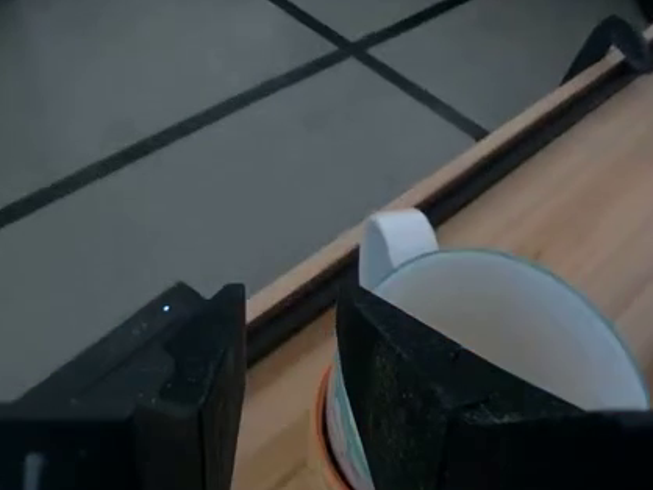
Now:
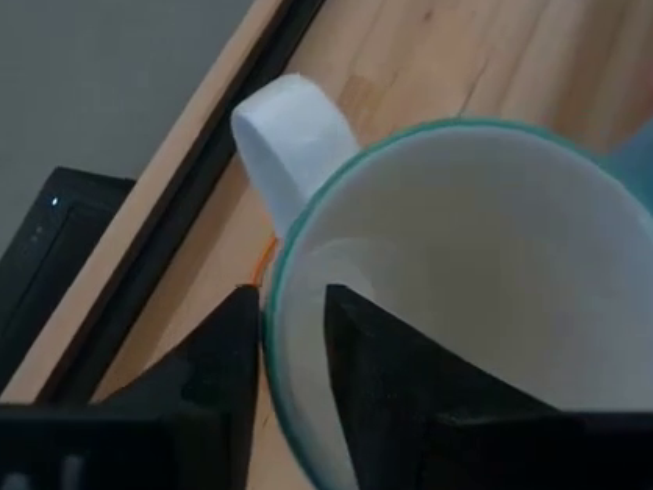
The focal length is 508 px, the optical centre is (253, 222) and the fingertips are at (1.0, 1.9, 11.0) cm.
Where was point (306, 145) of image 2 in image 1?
[404, 249]
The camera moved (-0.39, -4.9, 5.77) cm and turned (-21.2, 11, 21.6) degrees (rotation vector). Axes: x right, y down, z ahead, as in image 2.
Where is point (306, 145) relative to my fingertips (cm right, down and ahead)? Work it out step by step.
Same point in image 1: (404, 249)
Lens distortion: small
With the camera's turn undone = (404, 249) rotated by (21.2, -11, -21.6) degrees = (273, 20)
Disparity in y = 20 - 145 = -125 px
Pixels from centre = 20 - 222 = -202 px
Depth = (focal length * move down - pixels from centre * move ahead) / disparity = (508 * (-4.9) - (-202) * 5.77) / (-125) = (-2489.2 - (-1165.54)) / (-125) = -1323.66 / (-125) = 10.6 cm
Right of the camera = (x - centre x) * depth / focal length = (306 - 253) * 10.6 / 508 = 1.1 cm
Down from the camera = (y - centre y) * depth / focal length = (145 - 222) * 10.6 / 508 = -1.6 cm
Offset = (right, down, depth) - fingertips = (1.1, -1.6, 10.6) - (1.0, 1.9, 11.0) = (0.1, -3.5, -0.4) cm
Would the fingertips close on that exact spot? no
